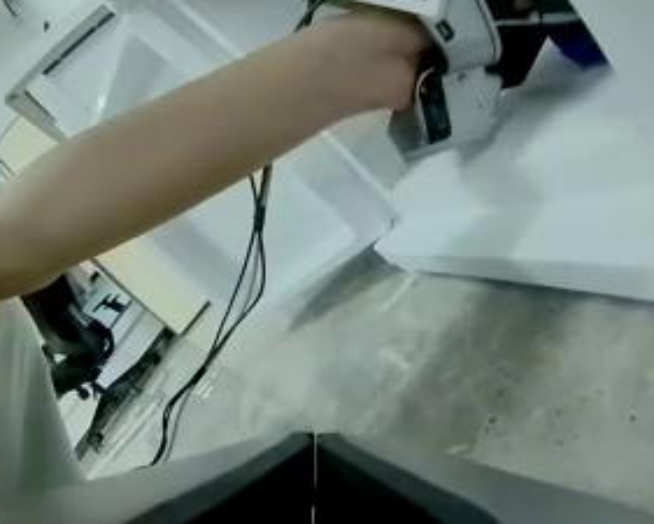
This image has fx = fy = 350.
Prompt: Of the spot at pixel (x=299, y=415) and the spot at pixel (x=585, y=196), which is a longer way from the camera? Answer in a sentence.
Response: Checking the spot at pixel (x=299, y=415) against the spot at pixel (x=585, y=196), the farther from the camera turns out to be the spot at pixel (x=299, y=415).

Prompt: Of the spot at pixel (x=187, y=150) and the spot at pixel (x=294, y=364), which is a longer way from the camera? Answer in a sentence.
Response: Checking the spot at pixel (x=187, y=150) against the spot at pixel (x=294, y=364), the farther from the camera turns out to be the spot at pixel (x=294, y=364).

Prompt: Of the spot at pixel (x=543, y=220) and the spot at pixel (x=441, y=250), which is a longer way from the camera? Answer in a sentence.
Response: Checking the spot at pixel (x=543, y=220) against the spot at pixel (x=441, y=250), the farther from the camera turns out to be the spot at pixel (x=441, y=250).

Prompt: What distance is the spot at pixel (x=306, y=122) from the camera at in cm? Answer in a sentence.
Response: From where the picture was taken, the spot at pixel (x=306, y=122) is about 18.8 centimeters away.

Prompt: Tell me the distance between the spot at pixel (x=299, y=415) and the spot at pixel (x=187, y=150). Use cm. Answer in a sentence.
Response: The vector from the spot at pixel (x=299, y=415) to the spot at pixel (x=187, y=150) has a length of 28.3 centimeters.

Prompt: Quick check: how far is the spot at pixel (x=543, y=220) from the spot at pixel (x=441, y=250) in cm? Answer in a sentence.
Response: The Euclidean distance from the spot at pixel (x=543, y=220) to the spot at pixel (x=441, y=250) measures 8.7 centimeters.

